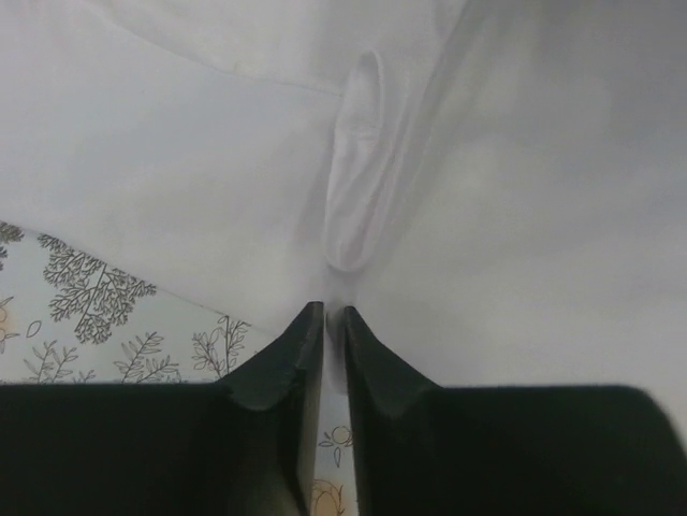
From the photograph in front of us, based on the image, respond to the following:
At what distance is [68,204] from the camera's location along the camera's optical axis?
0.187 meters

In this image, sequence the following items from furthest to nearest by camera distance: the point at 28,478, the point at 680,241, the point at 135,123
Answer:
the point at 135,123
the point at 680,241
the point at 28,478

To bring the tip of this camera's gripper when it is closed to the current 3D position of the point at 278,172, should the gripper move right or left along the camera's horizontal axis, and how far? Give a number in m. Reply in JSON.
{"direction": "left", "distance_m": 0.022}

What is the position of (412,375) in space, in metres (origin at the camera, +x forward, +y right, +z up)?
(0.084, 0.016, -0.023)

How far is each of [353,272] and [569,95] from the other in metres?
0.110

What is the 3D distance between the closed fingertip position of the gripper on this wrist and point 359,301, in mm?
23

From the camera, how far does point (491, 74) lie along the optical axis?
16.4 cm

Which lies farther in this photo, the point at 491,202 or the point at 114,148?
the point at 114,148

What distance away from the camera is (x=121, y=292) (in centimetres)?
18.4

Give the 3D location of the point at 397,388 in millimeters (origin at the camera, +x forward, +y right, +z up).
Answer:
(76, 11, -23)

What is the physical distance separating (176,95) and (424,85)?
0.106 metres

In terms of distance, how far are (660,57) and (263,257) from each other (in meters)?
0.177

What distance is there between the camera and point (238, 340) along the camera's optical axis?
18.0cm

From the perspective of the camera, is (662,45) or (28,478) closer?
(28,478)

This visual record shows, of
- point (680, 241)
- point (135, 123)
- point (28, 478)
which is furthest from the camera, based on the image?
point (135, 123)

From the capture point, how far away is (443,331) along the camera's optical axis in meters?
0.167

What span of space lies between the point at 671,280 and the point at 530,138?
7.8 centimetres

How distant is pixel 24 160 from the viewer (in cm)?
18.9

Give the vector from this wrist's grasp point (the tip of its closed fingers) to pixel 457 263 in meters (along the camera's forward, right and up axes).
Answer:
(0.016, 0.049, 0.017)

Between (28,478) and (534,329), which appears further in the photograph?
(534,329)

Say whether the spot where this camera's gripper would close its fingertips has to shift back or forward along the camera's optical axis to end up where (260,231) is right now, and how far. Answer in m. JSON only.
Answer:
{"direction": "forward", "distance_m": 0.026}

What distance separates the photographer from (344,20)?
16.8cm

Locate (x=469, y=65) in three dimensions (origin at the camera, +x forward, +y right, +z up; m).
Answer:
(0.163, 0.053, 0.077)

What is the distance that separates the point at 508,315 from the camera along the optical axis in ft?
0.542

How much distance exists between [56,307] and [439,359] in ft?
0.554

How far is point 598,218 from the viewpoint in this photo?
16.4 cm

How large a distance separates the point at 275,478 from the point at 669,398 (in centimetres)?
17.5
